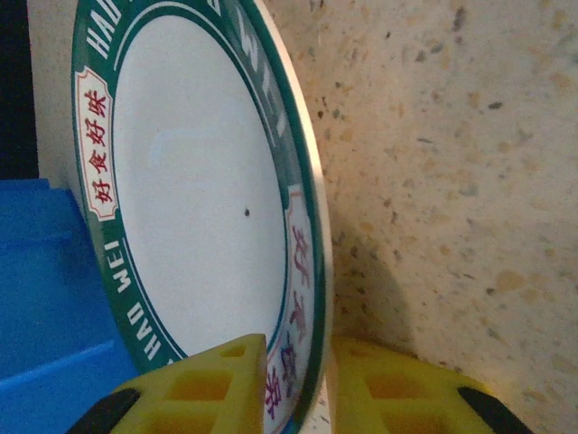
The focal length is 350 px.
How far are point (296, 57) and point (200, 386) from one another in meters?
0.078

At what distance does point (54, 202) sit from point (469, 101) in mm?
309

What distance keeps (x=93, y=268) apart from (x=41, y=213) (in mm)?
60

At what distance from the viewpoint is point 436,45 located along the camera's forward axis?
2.47 inches

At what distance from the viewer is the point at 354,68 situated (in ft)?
0.249

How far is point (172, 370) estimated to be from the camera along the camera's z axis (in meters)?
0.071

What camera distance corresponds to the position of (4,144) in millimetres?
373

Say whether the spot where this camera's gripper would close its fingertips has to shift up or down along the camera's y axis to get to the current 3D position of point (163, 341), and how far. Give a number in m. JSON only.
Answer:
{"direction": "down", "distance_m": 0.024}

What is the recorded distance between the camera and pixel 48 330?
0.214m

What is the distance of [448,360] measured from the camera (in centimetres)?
7.2

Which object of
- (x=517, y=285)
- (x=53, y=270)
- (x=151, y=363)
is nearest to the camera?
(x=517, y=285)

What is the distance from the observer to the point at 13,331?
204 millimetres

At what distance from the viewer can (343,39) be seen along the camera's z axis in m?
0.076

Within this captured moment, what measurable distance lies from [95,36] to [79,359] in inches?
7.09

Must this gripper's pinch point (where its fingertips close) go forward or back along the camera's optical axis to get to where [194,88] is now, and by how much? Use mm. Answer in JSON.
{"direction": "forward", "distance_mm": 17}

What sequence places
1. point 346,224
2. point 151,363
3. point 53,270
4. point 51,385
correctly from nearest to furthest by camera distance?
point 346,224, point 151,363, point 51,385, point 53,270

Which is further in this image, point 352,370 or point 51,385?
point 51,385

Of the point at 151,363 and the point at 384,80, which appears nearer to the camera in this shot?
the point at 384,80

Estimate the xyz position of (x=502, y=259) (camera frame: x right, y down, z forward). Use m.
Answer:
(0.037, 0.007, 0.061)

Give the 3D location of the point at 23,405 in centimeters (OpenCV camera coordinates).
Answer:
(-14.0, 9.7, 18.4)

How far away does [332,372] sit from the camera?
7.7cm

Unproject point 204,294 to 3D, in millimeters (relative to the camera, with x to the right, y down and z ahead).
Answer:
(-34, 29, 139)

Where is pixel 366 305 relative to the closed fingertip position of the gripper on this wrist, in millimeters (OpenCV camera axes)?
(17, -14, -7)

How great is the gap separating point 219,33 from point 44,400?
8.28 inches

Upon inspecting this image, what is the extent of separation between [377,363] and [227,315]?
70 millimetres

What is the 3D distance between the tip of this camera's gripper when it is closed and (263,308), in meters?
0.021

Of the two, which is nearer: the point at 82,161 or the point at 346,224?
the point at 346,224
